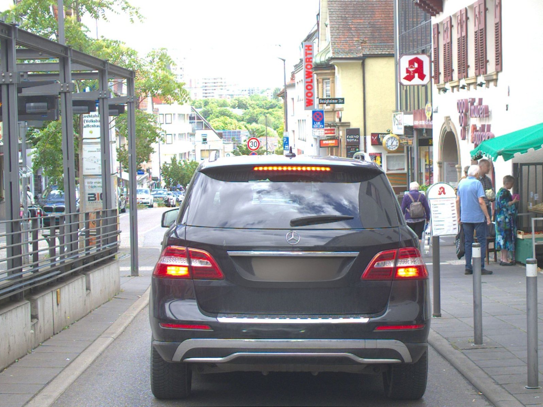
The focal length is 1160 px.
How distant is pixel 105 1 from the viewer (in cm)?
2558

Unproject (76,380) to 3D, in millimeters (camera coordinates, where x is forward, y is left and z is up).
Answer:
(9119, 1526, -1382)

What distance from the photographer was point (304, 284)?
24.5 feet

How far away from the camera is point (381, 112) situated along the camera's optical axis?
56.9 meters

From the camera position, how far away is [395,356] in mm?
7378

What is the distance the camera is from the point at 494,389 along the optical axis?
28.5 ft

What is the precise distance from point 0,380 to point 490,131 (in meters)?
16.3

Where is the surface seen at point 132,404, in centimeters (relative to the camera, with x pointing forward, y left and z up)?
(819, 98, -141)

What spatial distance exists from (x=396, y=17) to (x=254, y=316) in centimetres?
5184

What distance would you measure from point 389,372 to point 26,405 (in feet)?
8.28

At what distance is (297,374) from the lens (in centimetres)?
763

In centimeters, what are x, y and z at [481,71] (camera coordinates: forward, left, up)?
(2532, -458, 285)

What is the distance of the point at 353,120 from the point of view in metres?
56.9

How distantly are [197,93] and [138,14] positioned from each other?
2.01 metres

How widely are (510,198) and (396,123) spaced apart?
122ft

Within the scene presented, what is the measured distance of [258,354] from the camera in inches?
287

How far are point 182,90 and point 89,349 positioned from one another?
39.2 feet

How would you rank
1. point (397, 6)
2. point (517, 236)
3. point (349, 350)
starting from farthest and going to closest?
point (397, 6) > point (517, 236) > point (349, 350)

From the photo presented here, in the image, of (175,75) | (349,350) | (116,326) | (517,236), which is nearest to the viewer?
(349,350)

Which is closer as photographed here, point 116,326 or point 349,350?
point 349,350

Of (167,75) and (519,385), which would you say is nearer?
(519,385)

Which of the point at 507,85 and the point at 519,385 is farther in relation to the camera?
the point at 507,85

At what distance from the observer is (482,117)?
2449 centimetres
